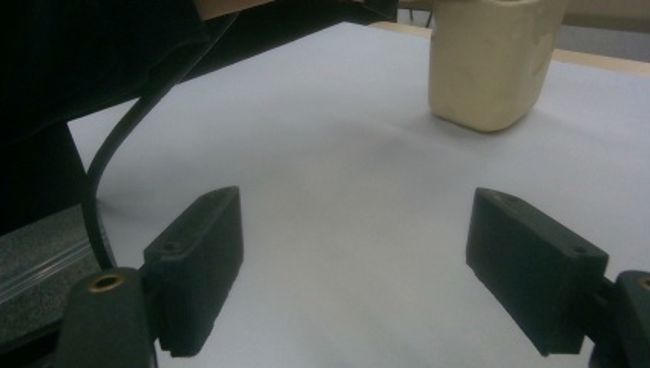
**Question:** From the camera, how far is the spot at pixel (x=198, y=287)? Measure in inches. Answer in JSON.
**Answer:** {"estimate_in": 2.8}

**Question:** Guess how far the spot at pixel (x=229, y=215) is from the lens. Measure in inches. Answer in JSON.
**Answer:** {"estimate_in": 3.5}

**Question:** The spot at pixel (x=410, y=187) or the spot at pixel (x=410, y=267), farther from camera? Answer in JSON.
**Answer:** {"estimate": "spot at pixel (x=410, y=187)"}

**Question:** Please tell me the depth of the spot at pixel (x=578, y=88) as seen from the camera. Measure in inches. Answer in JSON.
**Answer:** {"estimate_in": 13.7}

**Question:** what is distance of the spot at pixel (x=189, y=181) to the camera
Measure in inches. Answer in JSON.
**Answer:** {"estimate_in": 12.1}

